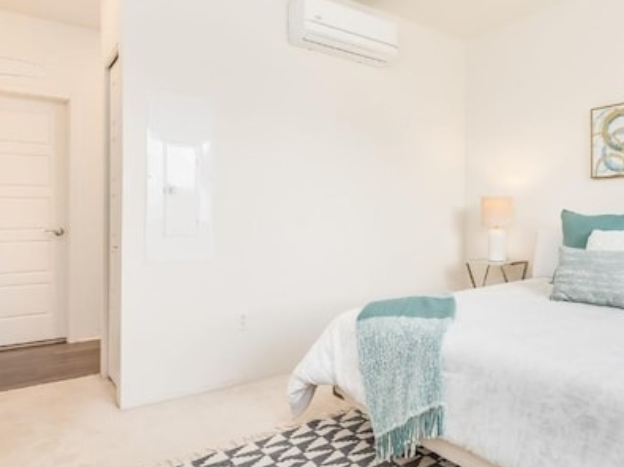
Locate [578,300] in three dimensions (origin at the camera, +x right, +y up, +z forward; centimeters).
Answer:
(133, -33, 234)

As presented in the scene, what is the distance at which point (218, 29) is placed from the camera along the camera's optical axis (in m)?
3.03

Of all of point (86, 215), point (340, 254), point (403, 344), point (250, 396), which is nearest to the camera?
point (403, 344)

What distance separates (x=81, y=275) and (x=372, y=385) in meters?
3.14

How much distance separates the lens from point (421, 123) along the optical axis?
4.02 metres

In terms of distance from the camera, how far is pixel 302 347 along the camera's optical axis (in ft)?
11.1

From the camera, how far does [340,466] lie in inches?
81.4

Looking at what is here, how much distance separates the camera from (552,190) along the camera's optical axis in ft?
11.8

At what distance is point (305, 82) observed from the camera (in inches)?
133

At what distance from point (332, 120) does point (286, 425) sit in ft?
6.80

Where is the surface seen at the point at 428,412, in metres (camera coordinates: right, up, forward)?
(0.43, -0.65, 1.78)

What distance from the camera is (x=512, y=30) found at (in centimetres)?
385

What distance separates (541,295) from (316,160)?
1729 mm

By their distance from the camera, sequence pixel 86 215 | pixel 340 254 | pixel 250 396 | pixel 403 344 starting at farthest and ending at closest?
pixel 86 215 → pixel 340 254 → pixel 250 396 → pixel 403 344

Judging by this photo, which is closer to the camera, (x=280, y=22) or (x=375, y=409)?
(x=375, y=409)

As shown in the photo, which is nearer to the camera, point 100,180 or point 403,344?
point 403,344

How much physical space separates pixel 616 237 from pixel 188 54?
2.64m

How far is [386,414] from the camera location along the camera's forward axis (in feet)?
6.28

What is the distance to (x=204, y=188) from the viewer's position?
3.01 m

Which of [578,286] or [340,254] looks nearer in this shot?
[578,286]

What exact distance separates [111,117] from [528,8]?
124 inches

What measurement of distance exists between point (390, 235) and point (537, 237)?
1.10 meters

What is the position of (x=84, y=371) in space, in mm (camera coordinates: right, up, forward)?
(-1521, -929, 3460)
